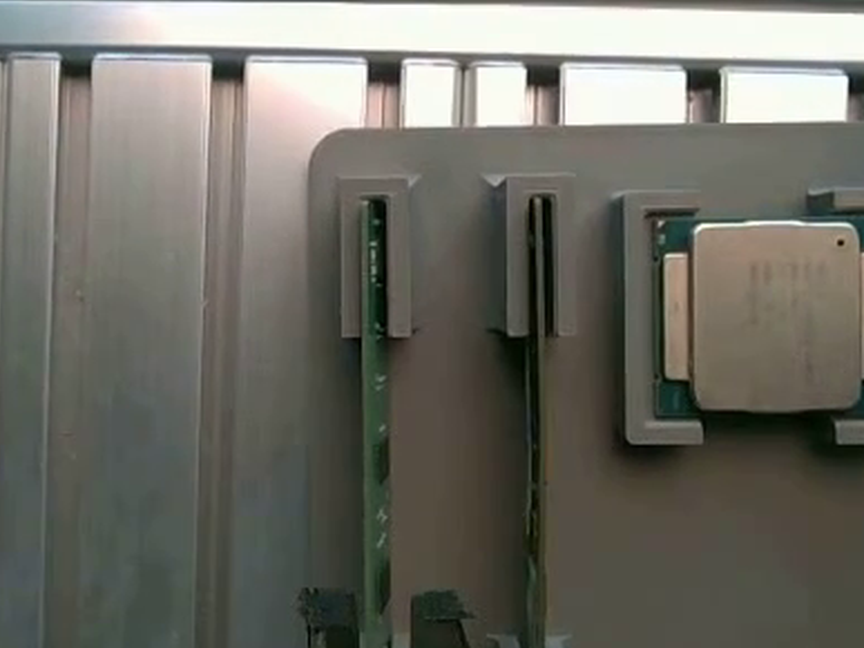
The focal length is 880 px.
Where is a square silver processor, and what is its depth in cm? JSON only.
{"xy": [778, 345], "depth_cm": 19.7}
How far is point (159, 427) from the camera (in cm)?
22.5
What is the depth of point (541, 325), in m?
0.186
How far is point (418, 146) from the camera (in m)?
0.218
